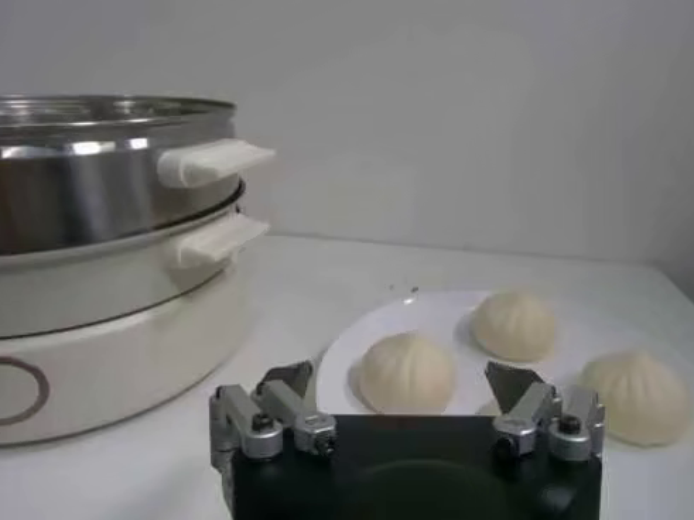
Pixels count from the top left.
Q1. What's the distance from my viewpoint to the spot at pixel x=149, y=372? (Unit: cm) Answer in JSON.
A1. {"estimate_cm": 33.8}

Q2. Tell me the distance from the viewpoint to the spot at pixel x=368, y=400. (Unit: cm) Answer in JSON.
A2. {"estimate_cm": 35.4}

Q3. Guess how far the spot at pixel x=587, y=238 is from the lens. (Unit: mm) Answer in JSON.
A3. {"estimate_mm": 631}

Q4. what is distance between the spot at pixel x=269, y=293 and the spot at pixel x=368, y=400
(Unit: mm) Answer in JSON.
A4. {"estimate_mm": 244}

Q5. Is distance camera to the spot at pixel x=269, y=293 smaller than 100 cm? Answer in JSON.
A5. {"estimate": true}

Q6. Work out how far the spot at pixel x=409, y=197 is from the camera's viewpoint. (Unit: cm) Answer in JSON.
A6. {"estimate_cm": 67.4}

